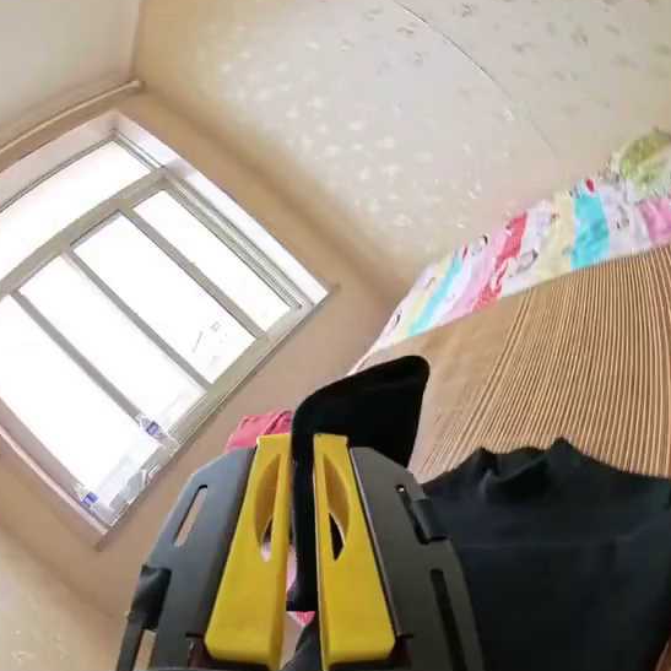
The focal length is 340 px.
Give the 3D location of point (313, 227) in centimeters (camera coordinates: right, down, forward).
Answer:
(-12.4, -67.8, 213.9)

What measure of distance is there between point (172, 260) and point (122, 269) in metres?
0.293

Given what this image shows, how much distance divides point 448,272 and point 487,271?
0.357m

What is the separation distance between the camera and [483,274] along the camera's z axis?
1.138 meters

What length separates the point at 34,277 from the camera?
1451mm

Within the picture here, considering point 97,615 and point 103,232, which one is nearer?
point 97,615

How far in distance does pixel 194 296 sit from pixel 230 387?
0.612 meters

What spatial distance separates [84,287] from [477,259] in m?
1.906

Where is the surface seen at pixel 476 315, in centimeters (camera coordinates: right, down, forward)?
(38.0, -6.9, 90.9)

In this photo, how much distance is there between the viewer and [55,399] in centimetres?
130.8

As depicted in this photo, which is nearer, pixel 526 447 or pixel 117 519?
pixel 526 447

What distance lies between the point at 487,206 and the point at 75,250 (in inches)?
82.77

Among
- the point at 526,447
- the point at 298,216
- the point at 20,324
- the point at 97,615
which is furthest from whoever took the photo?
the point at 298,216

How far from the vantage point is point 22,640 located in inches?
16.69

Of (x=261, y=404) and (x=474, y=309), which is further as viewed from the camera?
(x=261, y=404)

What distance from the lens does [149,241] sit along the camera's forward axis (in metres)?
1.850

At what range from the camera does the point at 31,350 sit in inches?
52.03

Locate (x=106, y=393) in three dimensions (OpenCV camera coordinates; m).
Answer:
(-1.138, 0.218, 1.441)

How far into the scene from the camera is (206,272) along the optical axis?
196.1 centimetres

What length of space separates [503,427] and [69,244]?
2168mm

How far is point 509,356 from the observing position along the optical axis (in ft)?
2.066

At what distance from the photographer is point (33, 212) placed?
155.2 centimetres

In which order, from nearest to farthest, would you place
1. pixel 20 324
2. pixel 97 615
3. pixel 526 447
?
pixel 526 447, pixel 97 615, pixel 20 324
